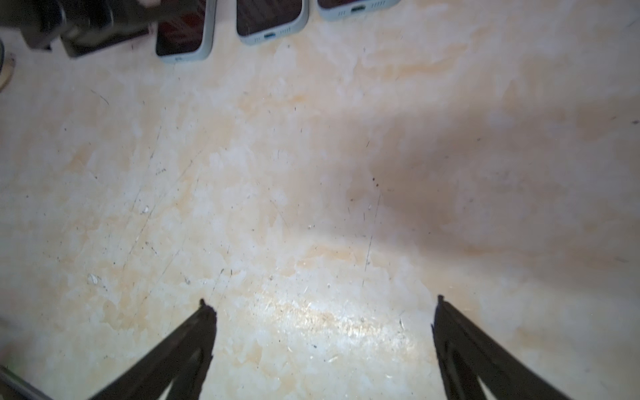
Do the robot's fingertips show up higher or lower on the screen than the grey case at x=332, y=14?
Lower
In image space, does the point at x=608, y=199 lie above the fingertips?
Yep
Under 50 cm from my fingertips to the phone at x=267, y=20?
Yep
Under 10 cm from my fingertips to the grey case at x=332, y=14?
Nope
